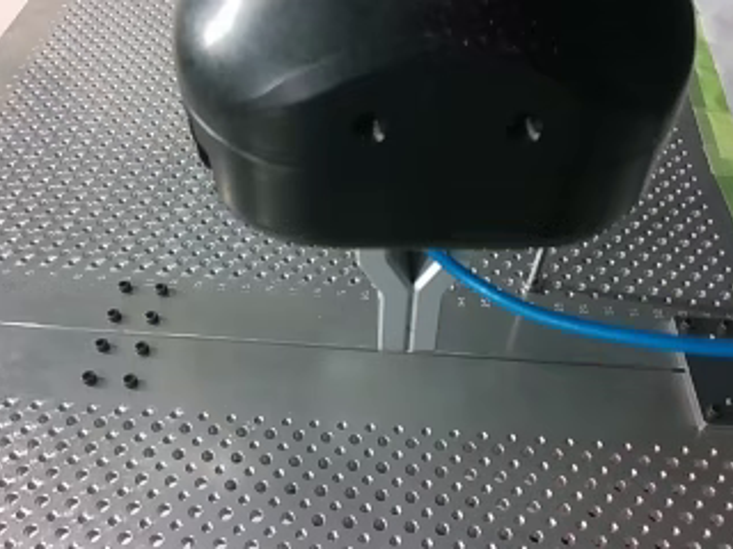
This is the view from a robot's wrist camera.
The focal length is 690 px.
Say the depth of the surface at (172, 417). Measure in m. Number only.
0.492

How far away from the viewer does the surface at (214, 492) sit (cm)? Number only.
45.5

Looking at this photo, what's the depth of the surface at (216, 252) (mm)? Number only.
603

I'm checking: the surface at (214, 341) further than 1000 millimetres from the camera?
no

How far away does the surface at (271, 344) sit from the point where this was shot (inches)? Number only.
21.2

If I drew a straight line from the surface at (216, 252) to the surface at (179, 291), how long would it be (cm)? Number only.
5.1

